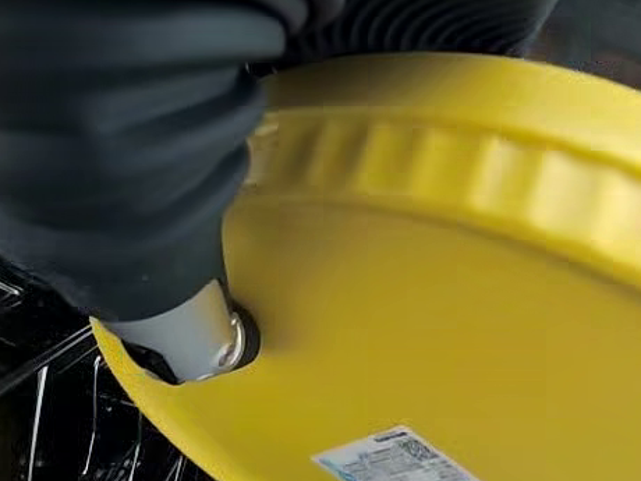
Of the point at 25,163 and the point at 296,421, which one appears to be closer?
the point at 25,163

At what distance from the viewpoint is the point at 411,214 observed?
0.07m

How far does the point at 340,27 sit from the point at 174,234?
0.05 m

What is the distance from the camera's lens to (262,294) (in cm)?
12.0

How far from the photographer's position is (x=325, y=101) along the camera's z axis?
8.1 cm

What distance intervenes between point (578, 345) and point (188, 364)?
0.08 meters

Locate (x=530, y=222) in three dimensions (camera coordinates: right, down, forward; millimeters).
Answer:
(32, -3, 65)

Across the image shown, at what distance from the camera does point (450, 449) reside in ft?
0.45

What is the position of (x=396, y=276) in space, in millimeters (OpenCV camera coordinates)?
(17, 8, 97)

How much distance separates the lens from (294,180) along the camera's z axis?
0.08 meters

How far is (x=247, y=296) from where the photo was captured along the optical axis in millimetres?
121

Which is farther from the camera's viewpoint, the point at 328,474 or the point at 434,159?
the point at 328,474

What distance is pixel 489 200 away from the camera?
0.222ft

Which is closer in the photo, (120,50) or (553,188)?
(120,50)

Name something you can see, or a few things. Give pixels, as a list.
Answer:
- yellow plate (523, 300)

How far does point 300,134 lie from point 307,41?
0.059 feet

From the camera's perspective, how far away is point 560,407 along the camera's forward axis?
108 mm
